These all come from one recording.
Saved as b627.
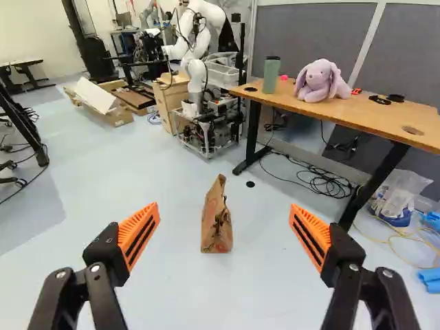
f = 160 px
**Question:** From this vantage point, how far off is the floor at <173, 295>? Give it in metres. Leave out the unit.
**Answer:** 0.80

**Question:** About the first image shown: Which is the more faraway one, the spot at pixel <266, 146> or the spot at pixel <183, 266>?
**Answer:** spot at pixel <266, 146>

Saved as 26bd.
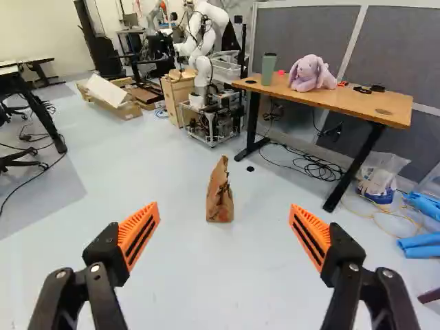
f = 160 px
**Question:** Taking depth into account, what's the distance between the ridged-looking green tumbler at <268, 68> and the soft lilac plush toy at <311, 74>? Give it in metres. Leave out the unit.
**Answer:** 0.28

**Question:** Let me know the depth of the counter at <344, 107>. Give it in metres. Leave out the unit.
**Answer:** 0.83

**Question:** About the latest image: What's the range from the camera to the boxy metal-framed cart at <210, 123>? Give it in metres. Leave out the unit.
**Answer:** 1.55

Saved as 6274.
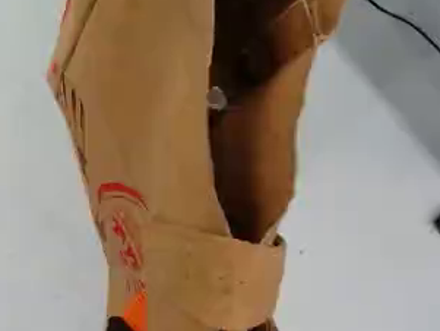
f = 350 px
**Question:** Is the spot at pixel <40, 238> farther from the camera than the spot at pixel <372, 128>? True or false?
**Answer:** false

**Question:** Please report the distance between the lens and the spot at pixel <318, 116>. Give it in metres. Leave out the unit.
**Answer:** 0.98

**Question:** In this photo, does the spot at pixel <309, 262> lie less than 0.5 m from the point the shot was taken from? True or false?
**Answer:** false

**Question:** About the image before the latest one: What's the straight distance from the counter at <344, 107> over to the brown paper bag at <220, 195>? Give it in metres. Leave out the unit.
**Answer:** 0.80

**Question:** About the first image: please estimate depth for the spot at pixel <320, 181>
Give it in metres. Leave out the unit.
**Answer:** 1.41

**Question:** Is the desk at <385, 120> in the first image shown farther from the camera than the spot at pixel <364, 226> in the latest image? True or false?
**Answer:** false

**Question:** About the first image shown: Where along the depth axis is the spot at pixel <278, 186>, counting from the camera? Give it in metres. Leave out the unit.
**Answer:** 1.36

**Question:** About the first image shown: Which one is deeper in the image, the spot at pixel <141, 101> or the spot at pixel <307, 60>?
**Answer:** spot at pixel <141, 101>

